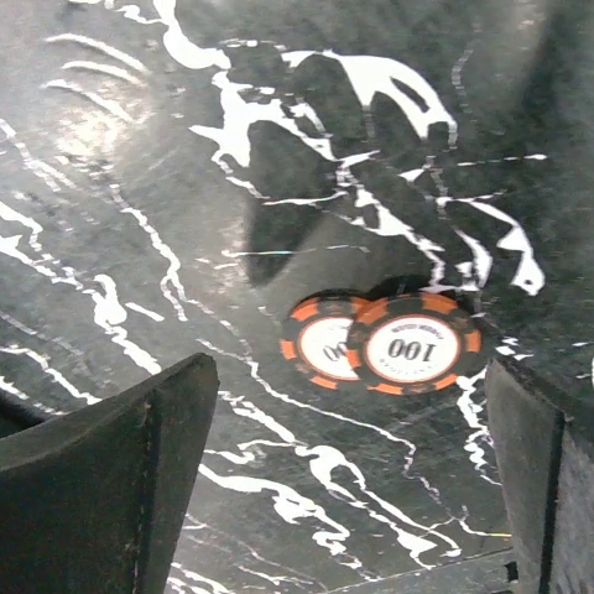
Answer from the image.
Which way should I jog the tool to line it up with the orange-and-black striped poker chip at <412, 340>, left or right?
right
